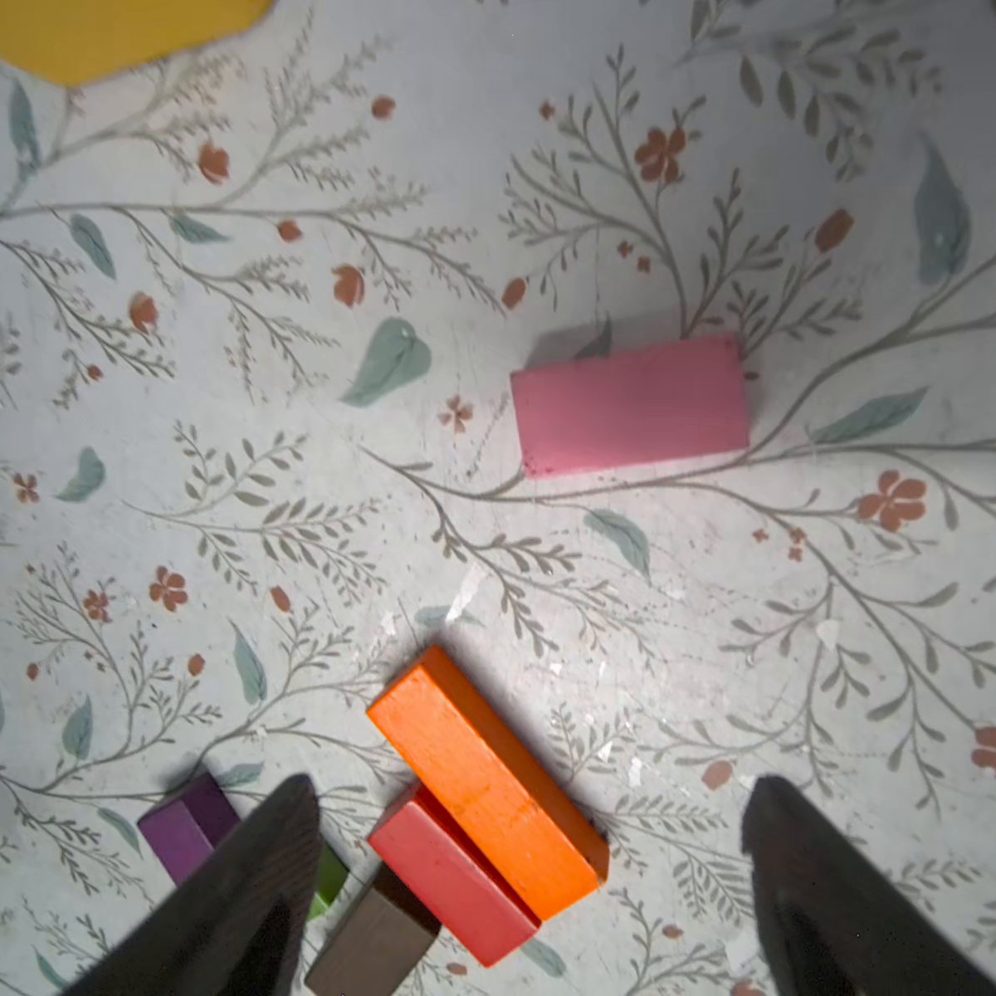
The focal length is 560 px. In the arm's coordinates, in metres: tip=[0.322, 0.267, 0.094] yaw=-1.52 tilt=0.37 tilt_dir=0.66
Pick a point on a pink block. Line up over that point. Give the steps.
Pink block: at (632, 404)
Going straight down, the gripper lands at: (603, 617)
Error right in the picture ≈ 0.008 m
Error up in the picture ≈ 0.062 m
Picture right, in the arm's axes = (cos(yaw), sin(yaw)) = (cos(-1.52), sin(-1.52)) = (0.051, -0.999)
Picture up, in the arm's axes = (-sin(yaw), cos(yaw)) = (0.999, 0.051)
Move = error right · picture right + error up · picture up = 0.008 · (0.051, -0.999) + 0.062 · (0.999, 0.051) = (0.062, -0.005) m
Target = tip + move = (0.322, 0.267) + (0.062, -0.005) = (0.384, 0.262) m
Distance to move = √(0.062² + (-0.005)²) = 0.062 m
Lined up to begin with (within 0.02 m)? 0.062 ≥ 0.02, so no
